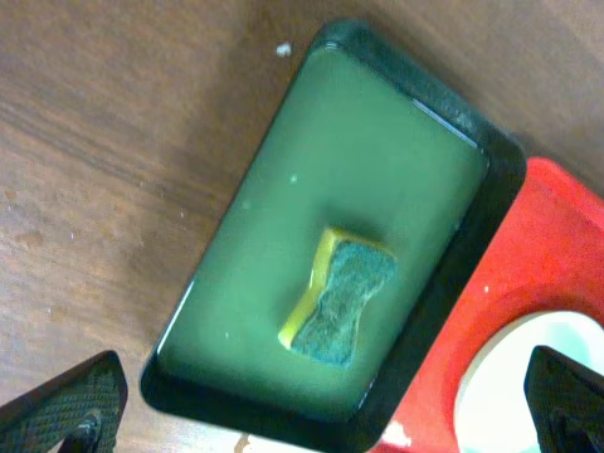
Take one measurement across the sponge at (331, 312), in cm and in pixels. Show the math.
Real span ≈ 9.4 cm
Endpoints: (312, 358), (364, 239)
Span in pixels = √((364 - 312)² + (358 - 239)²) = 130 px
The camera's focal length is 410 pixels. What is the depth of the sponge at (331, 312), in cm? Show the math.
Distance from the camera = focal length · real span / span in pixels = 410 · 9.4 / 130 = 29.6 cm
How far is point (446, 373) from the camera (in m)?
0.372
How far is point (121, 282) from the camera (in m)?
0.270
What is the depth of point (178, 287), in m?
0.282
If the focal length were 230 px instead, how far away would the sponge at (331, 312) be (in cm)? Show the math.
Distance from the camera = focal length · real span / span in pixels = 230 · 9.4 / 130 = 16.6 cm
